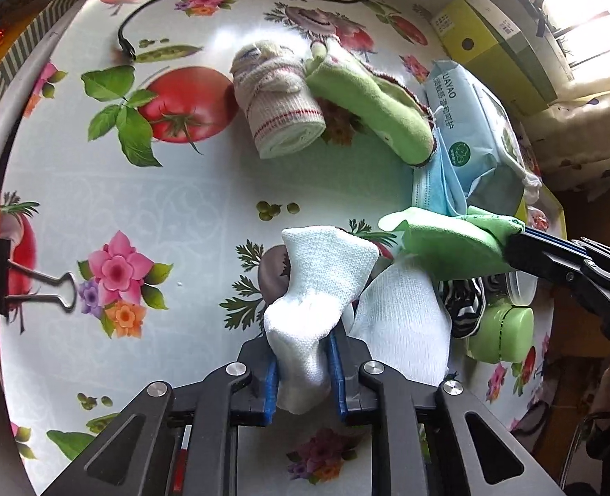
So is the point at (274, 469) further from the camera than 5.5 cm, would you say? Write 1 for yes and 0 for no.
1
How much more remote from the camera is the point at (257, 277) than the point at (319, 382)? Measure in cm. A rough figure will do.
5 cm
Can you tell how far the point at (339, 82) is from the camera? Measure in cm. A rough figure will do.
13 cm
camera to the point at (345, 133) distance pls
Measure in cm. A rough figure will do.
18 cm
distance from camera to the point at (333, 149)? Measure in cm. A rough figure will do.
17 cm
